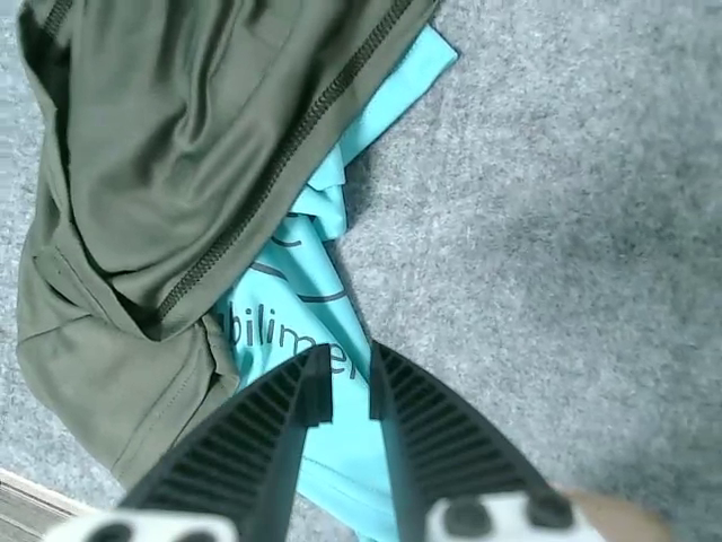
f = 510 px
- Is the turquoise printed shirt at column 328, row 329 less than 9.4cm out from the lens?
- no
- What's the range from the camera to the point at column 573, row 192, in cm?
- It's about 21.4cm away.
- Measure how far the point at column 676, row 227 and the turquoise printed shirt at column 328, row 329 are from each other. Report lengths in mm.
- 150mm
